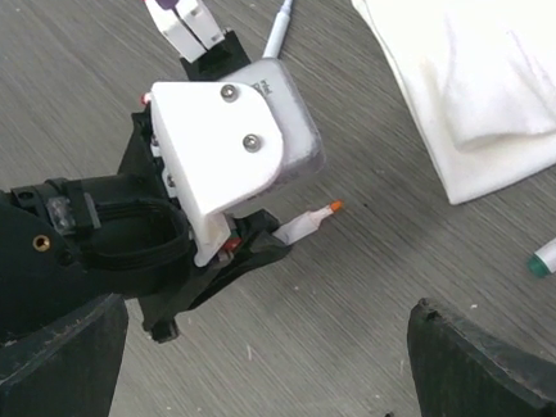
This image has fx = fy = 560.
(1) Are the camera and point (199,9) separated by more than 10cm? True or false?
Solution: true
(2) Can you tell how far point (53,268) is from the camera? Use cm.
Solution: 18cm
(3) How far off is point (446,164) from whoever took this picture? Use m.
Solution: 0.30m
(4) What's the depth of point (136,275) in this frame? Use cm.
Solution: 22cm
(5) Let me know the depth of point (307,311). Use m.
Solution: 0.33m
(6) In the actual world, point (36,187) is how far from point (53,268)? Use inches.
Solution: 2in
